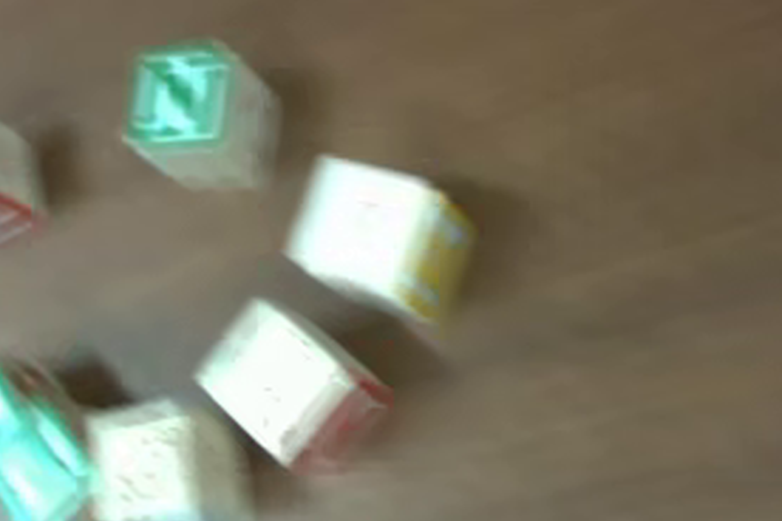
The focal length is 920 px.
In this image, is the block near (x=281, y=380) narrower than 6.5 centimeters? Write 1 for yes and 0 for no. 1
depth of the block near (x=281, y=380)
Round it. Maybe 23 centimeters.
